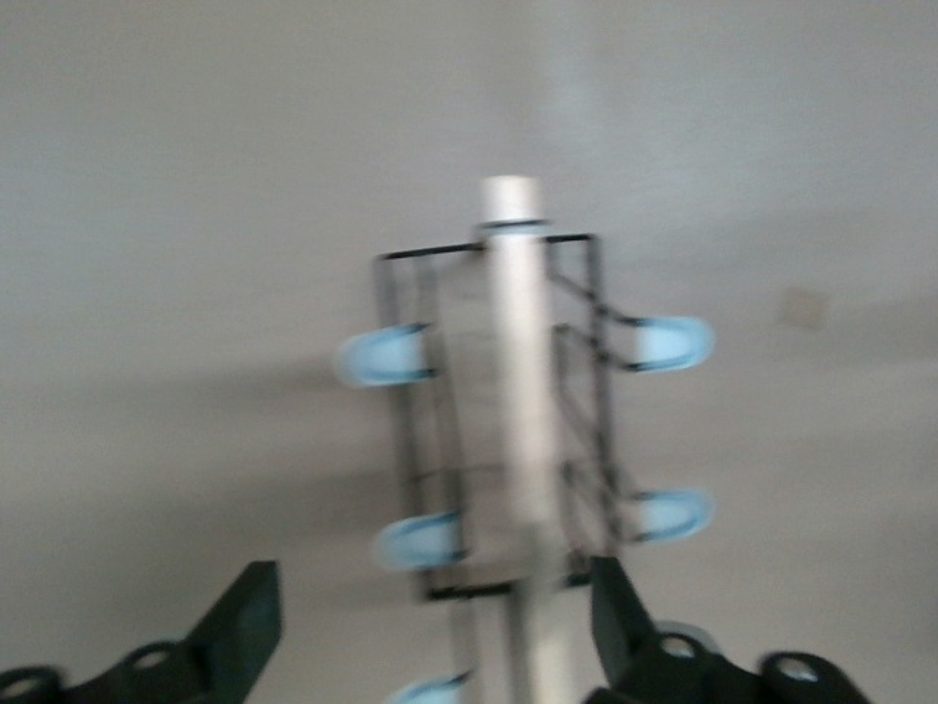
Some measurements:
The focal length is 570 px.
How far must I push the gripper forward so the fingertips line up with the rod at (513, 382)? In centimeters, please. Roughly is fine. 5 centimeters
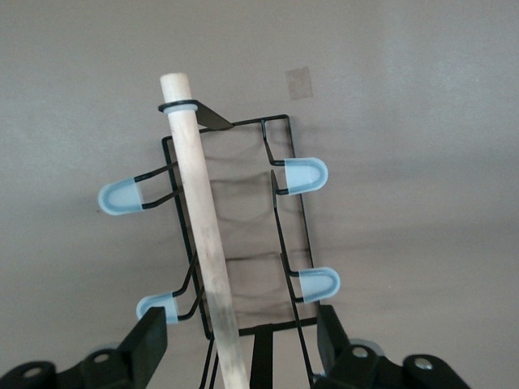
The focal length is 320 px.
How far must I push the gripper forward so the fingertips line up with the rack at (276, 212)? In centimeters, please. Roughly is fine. 17 centimeters
